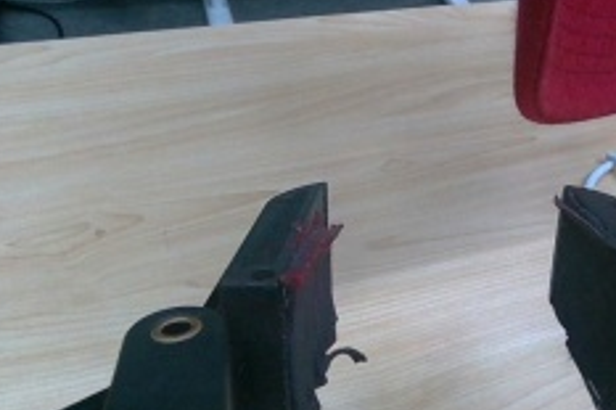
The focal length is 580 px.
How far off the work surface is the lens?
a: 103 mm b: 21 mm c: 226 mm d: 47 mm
c
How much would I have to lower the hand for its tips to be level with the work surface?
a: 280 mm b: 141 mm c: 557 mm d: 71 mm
b
